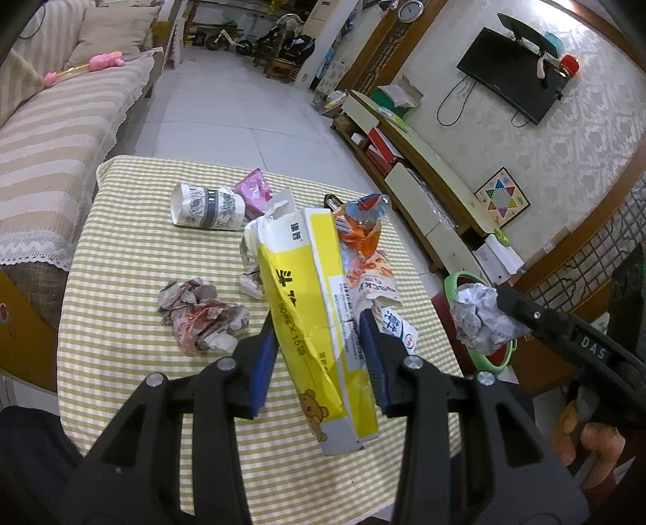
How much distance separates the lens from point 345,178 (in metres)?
1.504

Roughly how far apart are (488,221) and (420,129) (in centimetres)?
95.4

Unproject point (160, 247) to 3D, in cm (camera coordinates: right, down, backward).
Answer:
(-18.8, -0.8, -24.4)

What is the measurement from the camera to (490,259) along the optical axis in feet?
3.572

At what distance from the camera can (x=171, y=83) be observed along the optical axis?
4.645 feet

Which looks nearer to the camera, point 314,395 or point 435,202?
point 314,395

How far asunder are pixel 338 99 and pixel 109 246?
7.704 feet

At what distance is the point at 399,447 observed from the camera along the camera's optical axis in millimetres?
222

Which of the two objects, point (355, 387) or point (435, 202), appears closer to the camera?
point (355, 387)

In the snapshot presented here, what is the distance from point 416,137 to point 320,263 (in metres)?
1.843

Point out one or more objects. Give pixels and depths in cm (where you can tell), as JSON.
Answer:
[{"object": "crumpled reddish wrapper", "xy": [202, 315], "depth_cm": 18.4}, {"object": "orange snack bag", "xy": [359, 226], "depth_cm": 30.8}, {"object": "striped sofa", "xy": [53, 133]}, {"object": "paper cup", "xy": [208, 207], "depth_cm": 26.6}, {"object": "pink wrapper", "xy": [254, 190], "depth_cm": 32.9}, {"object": "checked table", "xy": [121, 250], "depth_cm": 21.4}]

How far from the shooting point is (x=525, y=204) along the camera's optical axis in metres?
1.106

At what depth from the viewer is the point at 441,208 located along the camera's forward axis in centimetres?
126.9

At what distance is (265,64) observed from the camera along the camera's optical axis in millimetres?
2368

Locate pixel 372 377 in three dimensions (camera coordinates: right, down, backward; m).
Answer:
(0.019, 0.047, -0.085)

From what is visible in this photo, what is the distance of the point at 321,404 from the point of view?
3.56 inches

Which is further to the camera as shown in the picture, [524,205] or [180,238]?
[524,205]

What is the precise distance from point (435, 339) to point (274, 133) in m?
1.546
